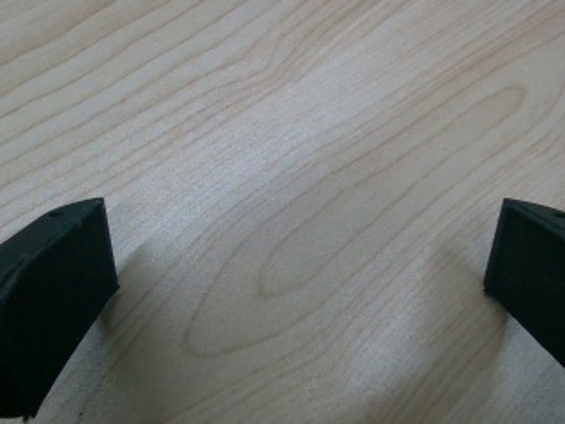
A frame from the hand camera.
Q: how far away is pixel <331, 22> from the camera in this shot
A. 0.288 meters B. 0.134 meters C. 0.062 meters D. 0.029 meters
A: B.
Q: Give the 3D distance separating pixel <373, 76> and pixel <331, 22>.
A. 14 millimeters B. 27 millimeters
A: B.
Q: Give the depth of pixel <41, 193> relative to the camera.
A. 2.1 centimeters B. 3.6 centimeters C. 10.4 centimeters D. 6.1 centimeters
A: C.
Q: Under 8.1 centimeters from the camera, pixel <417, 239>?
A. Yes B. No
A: B.
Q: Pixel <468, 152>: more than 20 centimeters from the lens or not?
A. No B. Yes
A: A.
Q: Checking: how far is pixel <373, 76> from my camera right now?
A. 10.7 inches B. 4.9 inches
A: B.
